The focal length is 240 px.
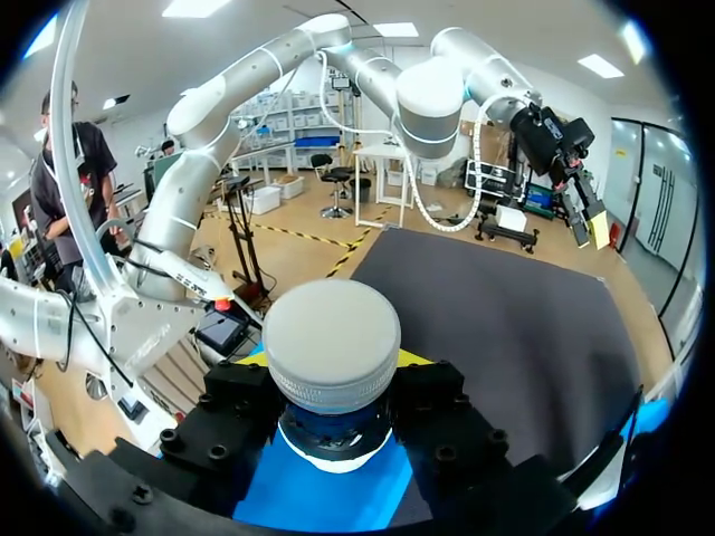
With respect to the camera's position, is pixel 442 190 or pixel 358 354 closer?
pixel 358 354

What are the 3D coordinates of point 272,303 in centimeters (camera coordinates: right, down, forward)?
(-43.7, 25.2, 136.7)

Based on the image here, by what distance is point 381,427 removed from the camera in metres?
0.085

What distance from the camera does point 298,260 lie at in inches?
69.72

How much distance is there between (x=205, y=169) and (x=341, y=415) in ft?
1.570

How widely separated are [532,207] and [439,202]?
1658 mm

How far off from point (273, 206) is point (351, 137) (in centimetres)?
217.4

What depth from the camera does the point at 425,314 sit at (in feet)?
1.092

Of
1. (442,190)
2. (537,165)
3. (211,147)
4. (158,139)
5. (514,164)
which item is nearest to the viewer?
(537,165)

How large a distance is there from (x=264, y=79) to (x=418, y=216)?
7.781 ft

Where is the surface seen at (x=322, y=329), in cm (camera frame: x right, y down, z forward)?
(-0.7, 2.1, 7.0)

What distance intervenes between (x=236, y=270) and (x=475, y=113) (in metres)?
4.061

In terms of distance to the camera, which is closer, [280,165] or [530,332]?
[530,332]

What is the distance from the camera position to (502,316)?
0.316m

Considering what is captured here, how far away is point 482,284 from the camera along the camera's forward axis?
1.258 ft

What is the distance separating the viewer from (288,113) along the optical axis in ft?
12.415

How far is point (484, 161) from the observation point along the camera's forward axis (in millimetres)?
2850

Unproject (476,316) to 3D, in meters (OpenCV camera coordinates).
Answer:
(0.205, 0.086, 0.321)

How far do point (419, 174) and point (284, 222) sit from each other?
2.498 metres

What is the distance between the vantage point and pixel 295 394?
0.064 metres

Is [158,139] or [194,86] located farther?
[158,139]

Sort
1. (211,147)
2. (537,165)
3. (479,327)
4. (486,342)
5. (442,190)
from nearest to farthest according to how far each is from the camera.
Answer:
(537,165), (486,342), (479,327), (211,147), (442,190)

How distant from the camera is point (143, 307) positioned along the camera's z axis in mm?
283
